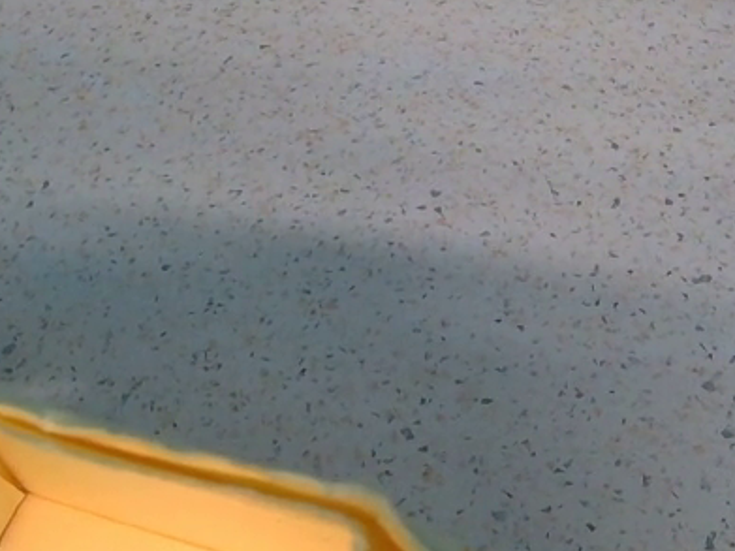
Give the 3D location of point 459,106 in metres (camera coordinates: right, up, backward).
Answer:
(0.041, 0.075, -0.330)

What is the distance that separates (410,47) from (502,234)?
125mm

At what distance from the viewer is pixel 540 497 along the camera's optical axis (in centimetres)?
21.8

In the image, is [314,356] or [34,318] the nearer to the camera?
[314,356]

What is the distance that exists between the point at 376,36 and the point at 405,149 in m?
0.082

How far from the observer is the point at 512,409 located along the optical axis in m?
0.238

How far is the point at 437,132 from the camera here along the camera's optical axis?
1.056 feet

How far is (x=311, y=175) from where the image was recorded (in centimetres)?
31.7

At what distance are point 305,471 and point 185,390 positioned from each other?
55 mm

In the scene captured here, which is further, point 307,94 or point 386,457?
point 307,94

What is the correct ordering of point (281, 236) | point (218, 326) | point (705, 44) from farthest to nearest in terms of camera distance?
point (705, 44) > point (281, 236) > point (218, 326)

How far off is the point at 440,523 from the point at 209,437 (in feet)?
0.274

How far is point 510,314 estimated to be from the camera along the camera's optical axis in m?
0.260

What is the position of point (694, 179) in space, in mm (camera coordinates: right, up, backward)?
(131, 39, -285)

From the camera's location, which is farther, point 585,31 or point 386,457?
point 585,31

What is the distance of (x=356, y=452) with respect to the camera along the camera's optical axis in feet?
0.781

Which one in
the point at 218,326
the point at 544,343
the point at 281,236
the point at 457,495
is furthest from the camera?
the point at 281,236

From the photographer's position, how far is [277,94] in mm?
353

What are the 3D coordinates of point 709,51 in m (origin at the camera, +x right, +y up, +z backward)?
(0.158, 0.104, -0.329)

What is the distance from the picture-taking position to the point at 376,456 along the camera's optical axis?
23.6 centimetres

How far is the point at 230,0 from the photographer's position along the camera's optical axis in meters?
0.406

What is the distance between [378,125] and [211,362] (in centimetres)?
13.0

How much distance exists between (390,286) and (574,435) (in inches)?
3.47
